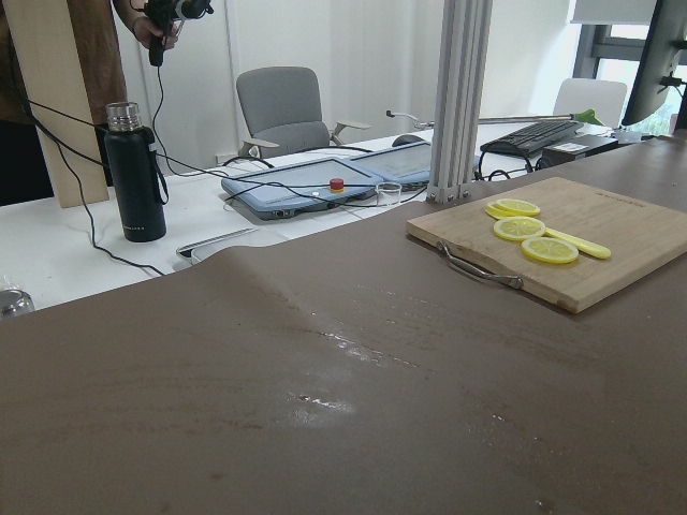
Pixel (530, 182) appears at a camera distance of 82 centimeters.
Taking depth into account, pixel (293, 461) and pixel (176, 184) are 95 centimeters apart.
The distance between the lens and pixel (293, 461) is 32 centimeters.
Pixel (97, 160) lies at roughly 101 centimeters from the camera.
